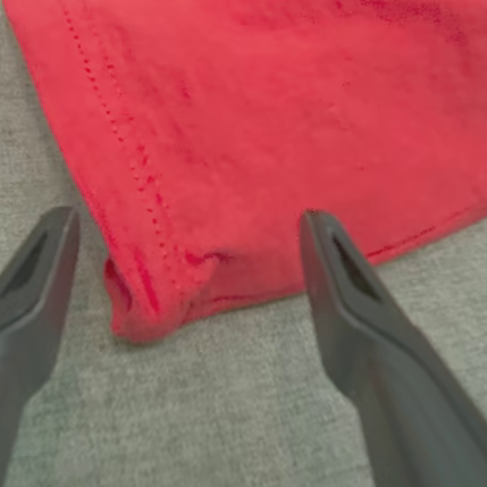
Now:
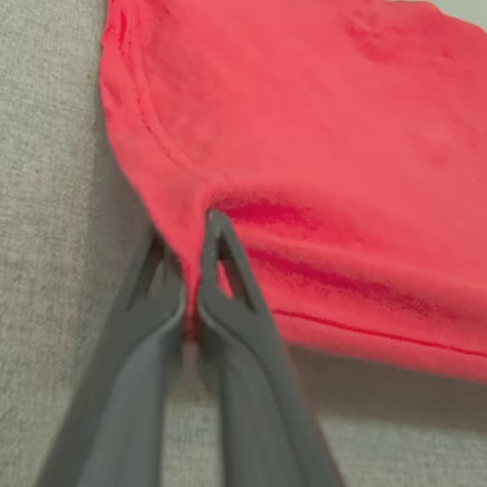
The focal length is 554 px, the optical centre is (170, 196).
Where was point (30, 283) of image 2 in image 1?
out of view
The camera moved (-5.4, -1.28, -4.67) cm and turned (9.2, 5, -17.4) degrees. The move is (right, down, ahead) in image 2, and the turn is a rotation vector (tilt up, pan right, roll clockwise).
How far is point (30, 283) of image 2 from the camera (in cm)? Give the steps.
Same point in image 1: out of view, so can't triangulate
Depth by eye ≈ 14.2 cm
